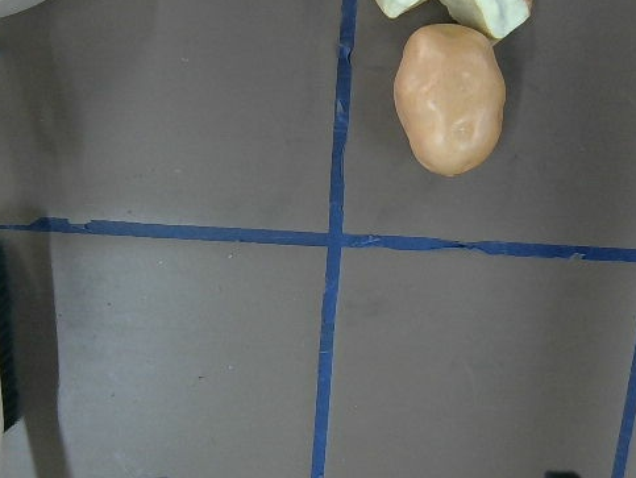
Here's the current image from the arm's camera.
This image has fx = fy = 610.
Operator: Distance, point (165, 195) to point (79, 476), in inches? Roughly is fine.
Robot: 9
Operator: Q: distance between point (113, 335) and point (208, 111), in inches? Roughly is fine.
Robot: 7
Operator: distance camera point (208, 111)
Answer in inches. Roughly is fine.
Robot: 17
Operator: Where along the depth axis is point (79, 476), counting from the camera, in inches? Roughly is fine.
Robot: 18
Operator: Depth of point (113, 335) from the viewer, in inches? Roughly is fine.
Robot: 18
